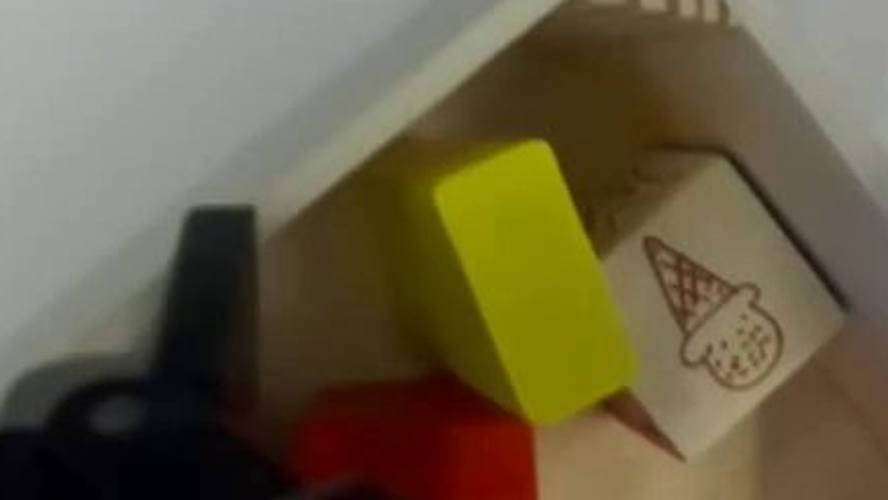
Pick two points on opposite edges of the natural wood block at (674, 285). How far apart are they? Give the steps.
True size ≈ 3.6 cm
Edges: (603, 193), (761, 398)
Size in pixels = √((761 − 603)² + (398 − 193)²) = 259 px
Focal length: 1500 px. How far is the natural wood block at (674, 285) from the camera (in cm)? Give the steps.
Distance from the camera = focal length × true size / size in pixels = 1500 × 3.6 / 259 = 20.8 cm
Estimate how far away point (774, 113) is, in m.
0.187
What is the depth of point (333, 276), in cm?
22.2
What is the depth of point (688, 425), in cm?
20.1
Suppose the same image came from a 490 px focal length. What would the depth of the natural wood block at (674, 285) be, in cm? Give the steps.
Distance from the camera = focal length × true size / size in pixels = 490 × 3.6 / 259 = 6.8 cm
